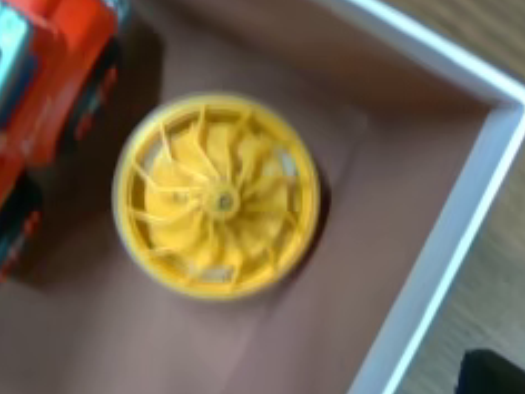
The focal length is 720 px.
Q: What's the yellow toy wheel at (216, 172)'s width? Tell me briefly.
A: 50 millimeters, roughly.
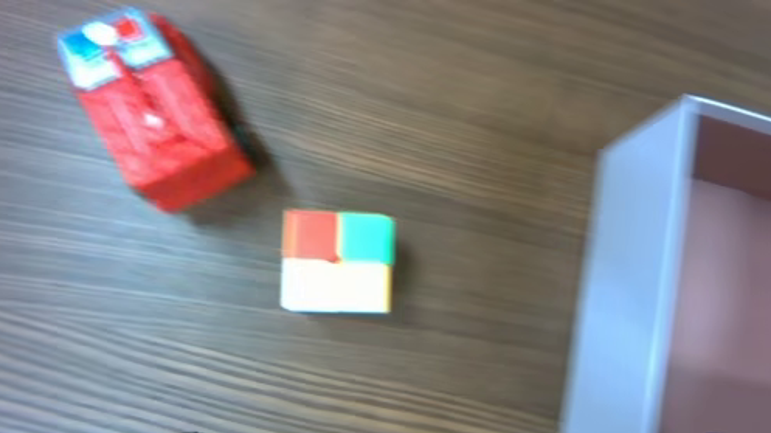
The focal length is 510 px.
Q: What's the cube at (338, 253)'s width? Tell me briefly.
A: 52 millimeters, roughly.
